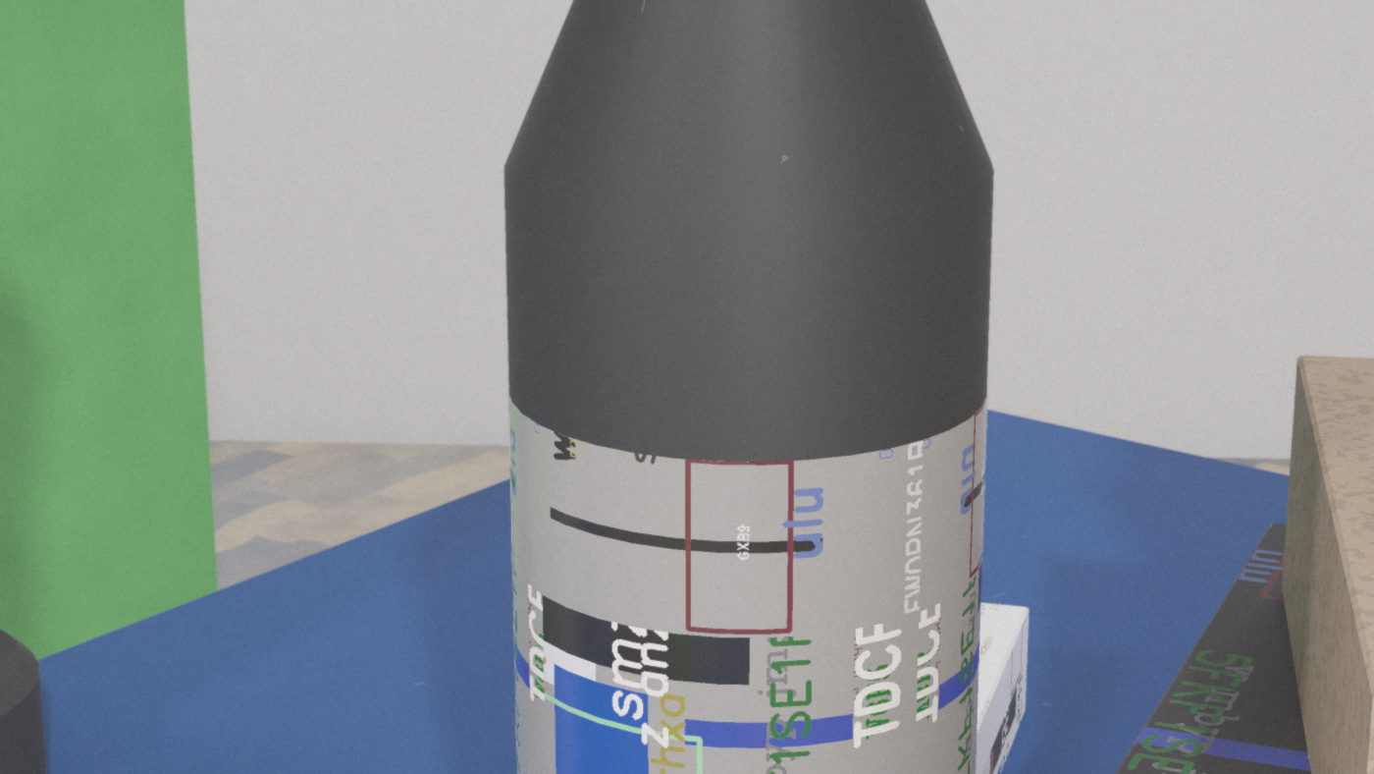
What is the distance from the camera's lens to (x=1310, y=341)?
301.8cm

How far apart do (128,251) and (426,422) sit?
1972 mm

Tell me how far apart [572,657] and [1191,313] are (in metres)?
2.664

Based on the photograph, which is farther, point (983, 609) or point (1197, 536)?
point (1197, 536)

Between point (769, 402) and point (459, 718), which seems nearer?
point (769, 402)

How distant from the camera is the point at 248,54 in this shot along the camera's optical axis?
299.6 centimetres

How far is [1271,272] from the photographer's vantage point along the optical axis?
2.998 metres

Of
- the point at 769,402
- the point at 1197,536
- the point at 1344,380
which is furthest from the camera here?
the point at 1197,536

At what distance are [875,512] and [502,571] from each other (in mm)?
379

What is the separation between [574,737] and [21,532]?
74.6 cm

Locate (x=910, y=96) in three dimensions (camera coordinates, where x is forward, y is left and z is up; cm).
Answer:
(39.9, -3.3, 4.2)

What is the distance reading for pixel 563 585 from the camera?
0.417m

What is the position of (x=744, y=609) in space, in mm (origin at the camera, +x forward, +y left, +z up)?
(405, -9, -33)

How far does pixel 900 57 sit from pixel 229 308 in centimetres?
274.1

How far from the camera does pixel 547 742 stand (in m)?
0.430

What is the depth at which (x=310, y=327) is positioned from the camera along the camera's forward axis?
308.4 centimetres

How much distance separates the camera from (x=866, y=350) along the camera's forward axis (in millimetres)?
397

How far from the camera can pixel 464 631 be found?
28.79 inches

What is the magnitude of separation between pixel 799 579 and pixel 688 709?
0.088 ft

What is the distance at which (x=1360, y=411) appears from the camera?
497 mm

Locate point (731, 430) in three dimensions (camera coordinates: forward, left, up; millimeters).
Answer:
(397, -7, -6)

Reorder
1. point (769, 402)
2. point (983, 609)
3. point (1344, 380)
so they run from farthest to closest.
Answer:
point (983, 609) → point (1344, 380) → point (769, 402)
